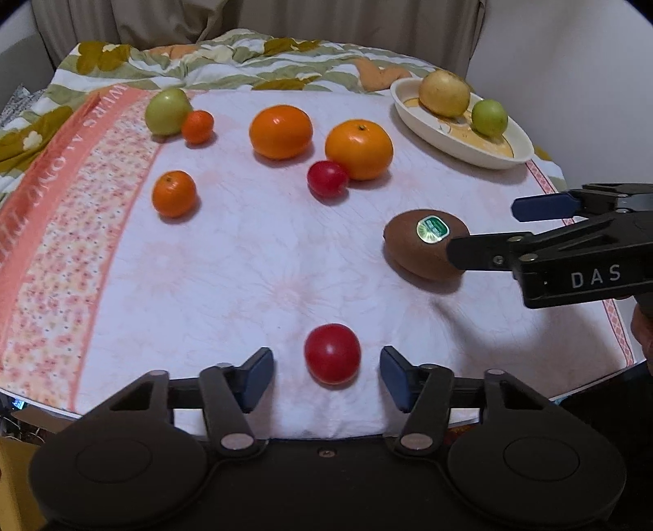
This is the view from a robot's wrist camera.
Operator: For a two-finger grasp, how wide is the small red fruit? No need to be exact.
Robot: 3 centimetres
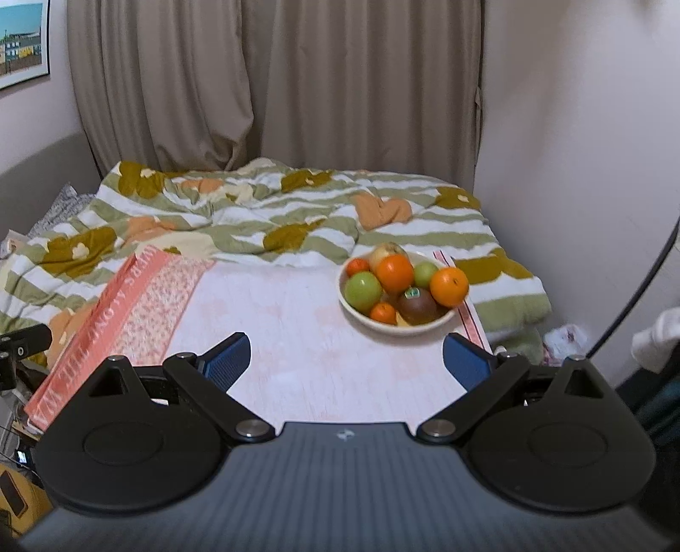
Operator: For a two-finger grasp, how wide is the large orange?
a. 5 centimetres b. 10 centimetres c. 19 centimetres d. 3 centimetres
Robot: a
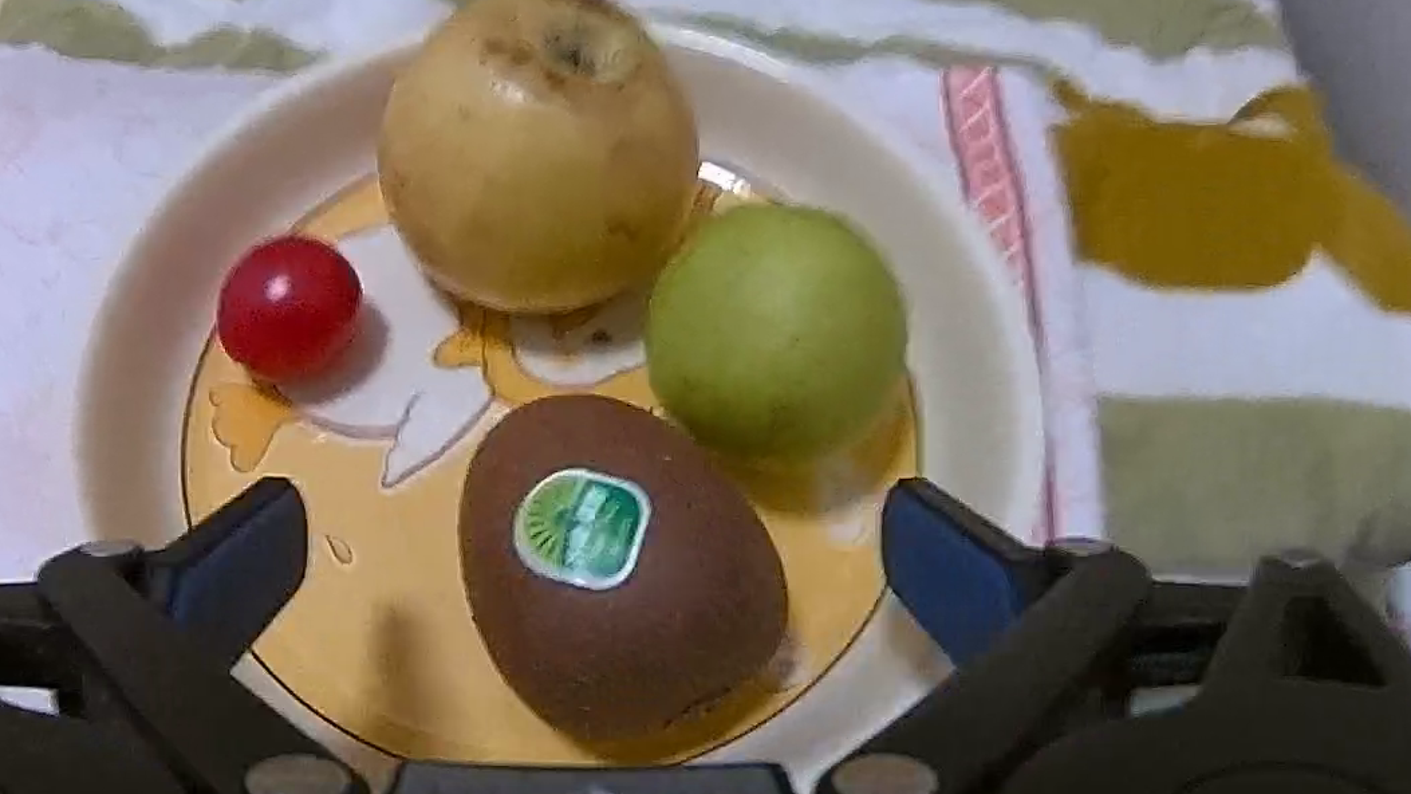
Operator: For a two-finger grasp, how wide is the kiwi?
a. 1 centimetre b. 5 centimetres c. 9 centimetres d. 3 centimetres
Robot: b
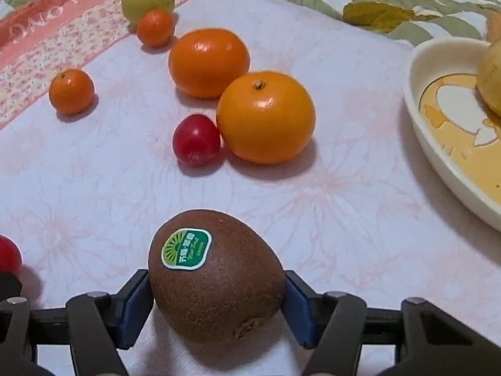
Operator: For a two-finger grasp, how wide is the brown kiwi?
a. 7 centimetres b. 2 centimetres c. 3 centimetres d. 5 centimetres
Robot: d
